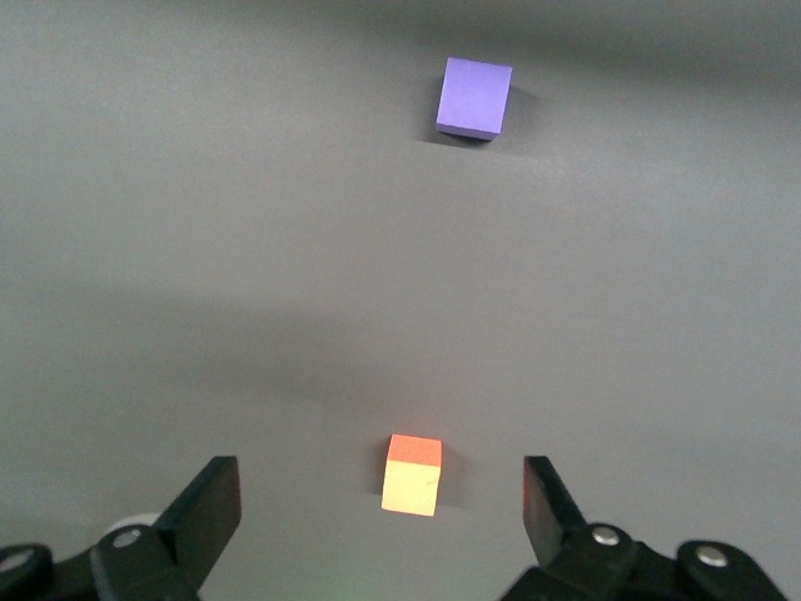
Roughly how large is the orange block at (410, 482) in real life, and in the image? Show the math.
Real span ≈ 8.4 cm
Edge pixels: (406, 512), (417, 437)
Span in the image = √((417 − 406)² + (512 − 437)²) = 76 px
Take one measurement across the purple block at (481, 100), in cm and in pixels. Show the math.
Real span ≈ 6.4 cm
Edge pixels: (441, 93), (506, 105)
Span in the image = √((506 − 441)² + (105 − 93)²) = 66 px
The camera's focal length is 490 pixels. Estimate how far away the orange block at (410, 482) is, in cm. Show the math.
Depth = focal length × real span ÷ span in the image = 490 × 8.4 ÷ 76 = 54.2 cm
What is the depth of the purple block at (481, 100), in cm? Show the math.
Depth = focal length × real span ÷ span in the image = 490 × 6.4 ÷ 66 = 47.5 cm
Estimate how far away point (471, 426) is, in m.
0.58
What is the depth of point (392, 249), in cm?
54.3
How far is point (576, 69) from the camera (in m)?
0.49
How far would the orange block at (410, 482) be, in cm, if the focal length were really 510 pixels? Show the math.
Depth = focal length × real span ÷ span in the image = 510 × 8.4 ÷ 76 = 56.4 cm
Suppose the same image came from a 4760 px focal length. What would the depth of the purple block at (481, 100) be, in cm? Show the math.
Depth = focal length × real span ÷ span in the image = 4760 × 6.4 ÷ 66 = 461.6 cm
